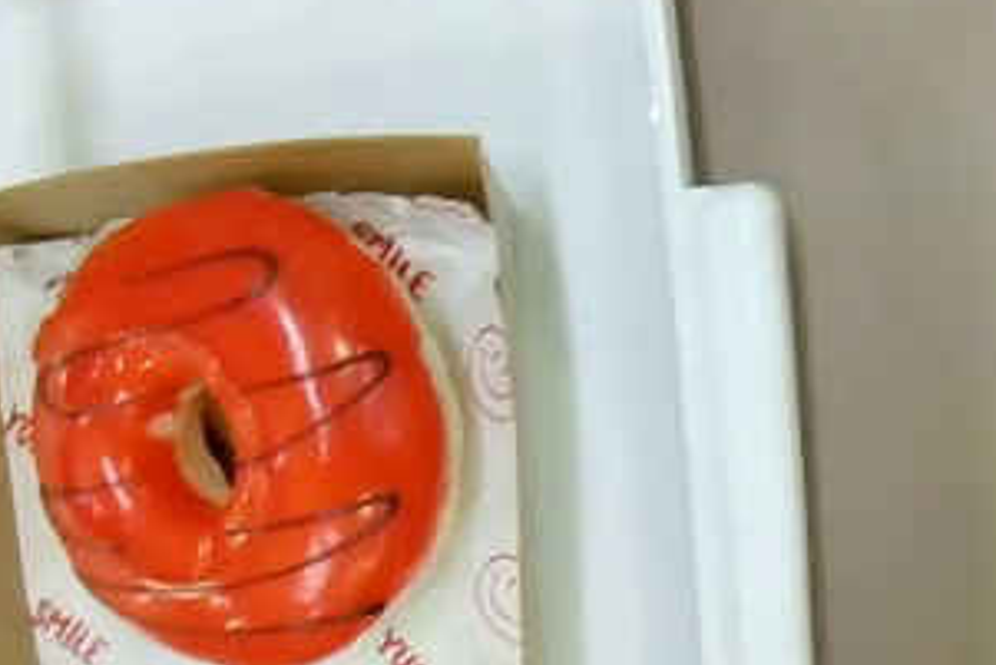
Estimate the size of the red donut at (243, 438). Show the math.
Actual size ≈ 8.8 cm
Opposite edges: (134, 221), (345, 644)
Size in pixels = √((345 - 134)² + (644 - 221)²) = 473 px
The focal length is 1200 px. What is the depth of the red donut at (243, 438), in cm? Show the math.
Distance from the camera = focal length · actual size / size in pixels = 1200 · 8.8 / 473 = 22.3 cm
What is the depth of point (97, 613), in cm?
27.0
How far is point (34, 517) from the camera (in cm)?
26.0
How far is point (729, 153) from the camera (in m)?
0.210
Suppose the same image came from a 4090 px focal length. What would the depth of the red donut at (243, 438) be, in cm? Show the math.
Distance from the camera = focal length · actual size / size in pixels = 4090 · 8.8 / 473 = 76.1 cm
